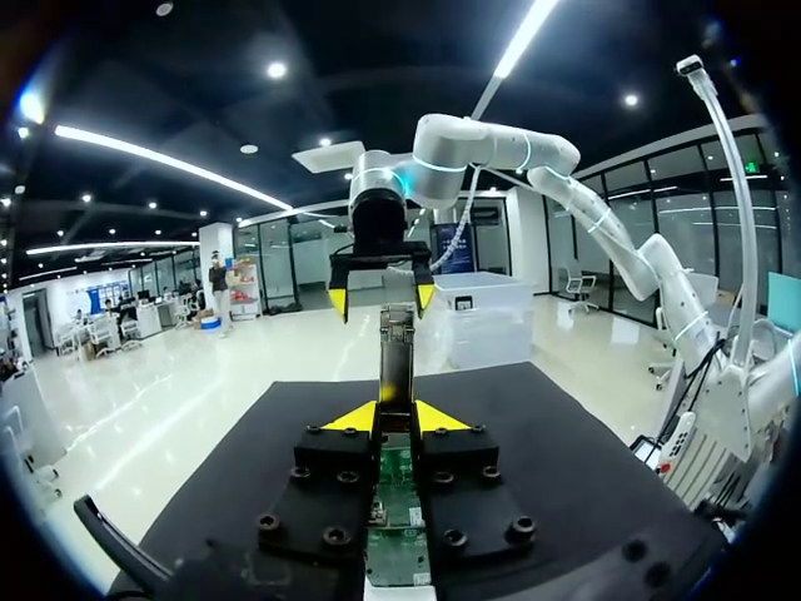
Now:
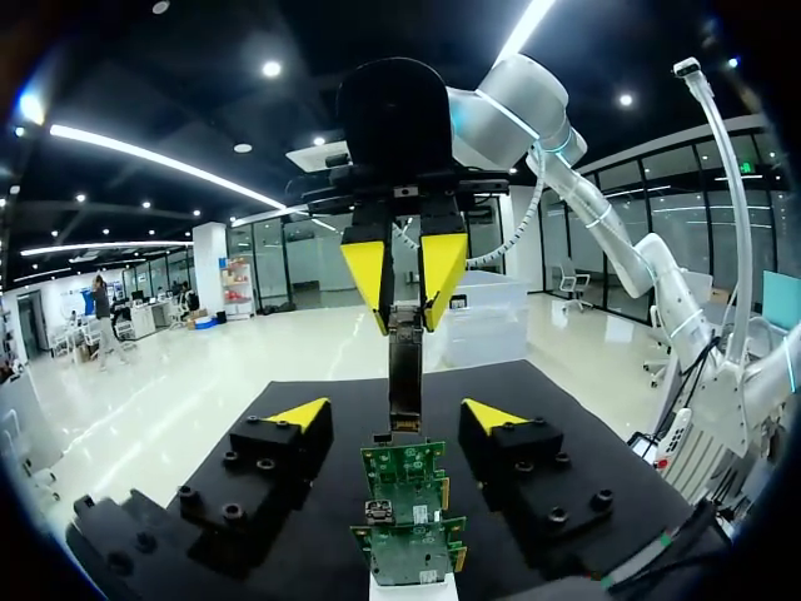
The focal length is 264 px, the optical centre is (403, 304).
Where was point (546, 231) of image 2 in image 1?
[552, 232]
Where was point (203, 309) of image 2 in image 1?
[209, 309]
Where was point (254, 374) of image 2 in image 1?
[259, 374]
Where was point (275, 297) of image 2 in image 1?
[282, 297]
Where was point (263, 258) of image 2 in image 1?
[269, 259]
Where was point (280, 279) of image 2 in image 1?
[287, 280]
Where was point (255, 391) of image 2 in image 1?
[259, 391]
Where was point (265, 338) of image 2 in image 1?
[271, 338]
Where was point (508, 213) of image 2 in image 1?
[515, 214]
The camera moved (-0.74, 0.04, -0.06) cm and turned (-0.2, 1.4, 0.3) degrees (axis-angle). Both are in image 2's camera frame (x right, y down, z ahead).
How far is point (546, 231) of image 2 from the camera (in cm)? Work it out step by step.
Same point in image 1: (552, 232)
Lens distortion: too large to triangulate
Depth ≈ 491.4 cm
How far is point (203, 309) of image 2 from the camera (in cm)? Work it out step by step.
Same point in image 1: (209, 309)
Lens distortion: too large to triangulate
Depth ≈ 478.1 cm
